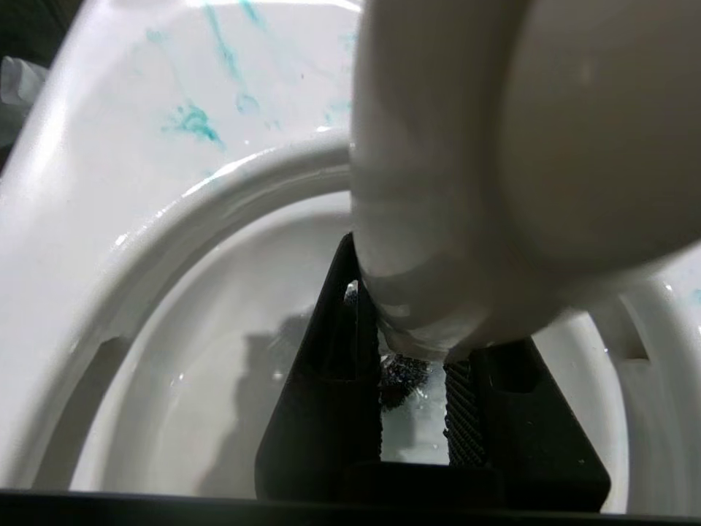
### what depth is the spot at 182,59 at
7.8 in or so.

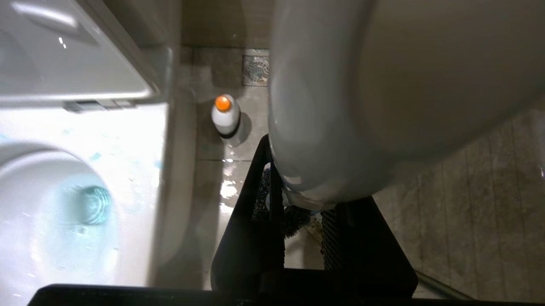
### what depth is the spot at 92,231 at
21.9 in or so.

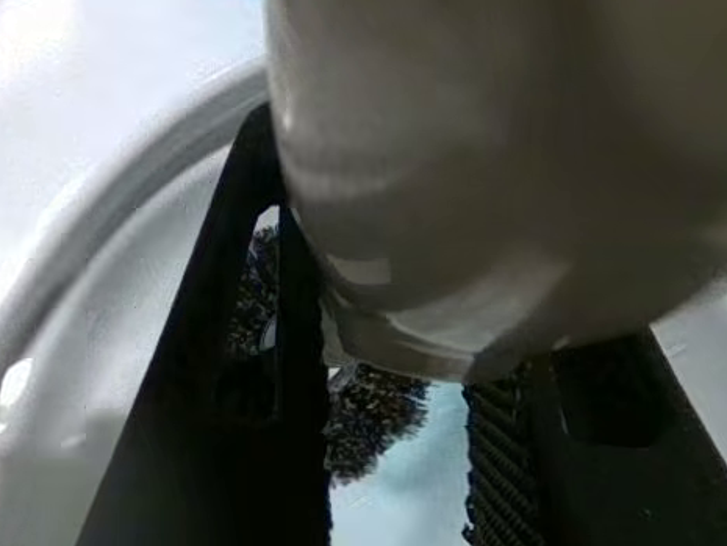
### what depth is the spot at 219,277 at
3.8 in or so.

